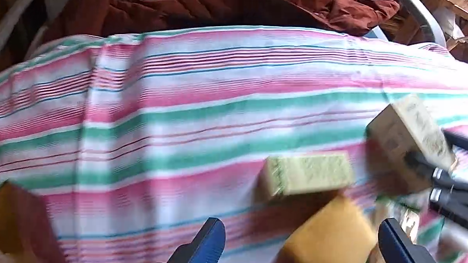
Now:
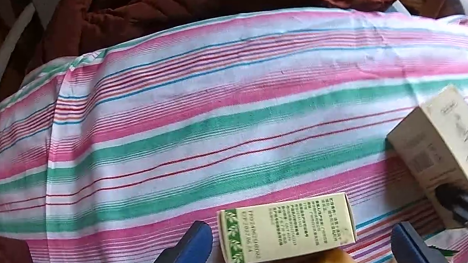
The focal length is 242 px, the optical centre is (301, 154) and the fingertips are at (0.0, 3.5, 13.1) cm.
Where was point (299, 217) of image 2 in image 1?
[318, 165]
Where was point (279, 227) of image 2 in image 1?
[306, 170]
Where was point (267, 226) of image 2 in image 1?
[298, 169]
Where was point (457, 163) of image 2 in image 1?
[416, 143]
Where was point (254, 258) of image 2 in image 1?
[290, 189]
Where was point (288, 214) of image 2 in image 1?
[311, 163]
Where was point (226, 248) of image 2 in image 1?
[271, 182]
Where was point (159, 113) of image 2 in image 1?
[203, 91]
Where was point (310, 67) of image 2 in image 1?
[317, 73]
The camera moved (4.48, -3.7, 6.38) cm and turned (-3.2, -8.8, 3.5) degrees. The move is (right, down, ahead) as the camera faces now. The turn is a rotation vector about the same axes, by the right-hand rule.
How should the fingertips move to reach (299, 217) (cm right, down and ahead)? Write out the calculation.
Match in image 1: (318, 165)
Lens distortion: small
Without the rotation = (318, 165) rotated by (3.2, 8.8, -3.5) degrees = (356, 149)
Parallax in y = 149 − 217 = -68 px
Pixels from centre = 149 − 154 = -5 px
Depth = (focal length × move down − pixels from centre × move ahead) / parallax = (242 × (-3.7) − (-5) × 6.38) / (-68) = (-895.4 − (-31.9)) / (-68) = -863.5 / (-68) = 12.7 cm
Right of the camera = (x − centre x) × depth / focal length = (299 − 301) × 12.7 / 242 = -0.1 cm
Down from the camera = (y − centre y) × depth / focal length = (217 − 154) × 12.7 / 242 = 3.3 cm
Offset = (right, down, depth) − fingertips = (-0.1, 3.3, 12.7) − (0.0, 3.5, 13.1) = (-0.1, -0.2, -0.4) cm
Between the fingers? yes
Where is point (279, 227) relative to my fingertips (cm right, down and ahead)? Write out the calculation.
Match in image 1: (306, 170)
Lens distortion: small
Without the rotation = (306, 170) rotated by (3.2, 8.8, -3.5) degrees = (344, 155)
Parallax in y = 155 − 227 = -72 px
Pixels from centre = 155 − 154 = 1 px
Depth = (focal length × move down − pixels from centre × move ahead) / parallax = (242 × (-3.7) − 1 × 6.38) / (-72) = (-895.4 − 6.38) / (-72) = -901.78 / (-72) = 12.5 cm
Right of the camera = (x − centre x) × depth / focal length = (279 − 301) × 12.5 / 242 = -1.1 cm
Down from the camera = (y − centre y) × depth / focal length = (227 − 154) × 12.5 / 242 = 3.8 cm
Offset = (right, down, depth) − fingertips = (-1.1, 3.8, 12.5) − (0.0, 3.5, 13.1) = (-1.1, 0.3, -0.6) cm
Between the fingers? yes
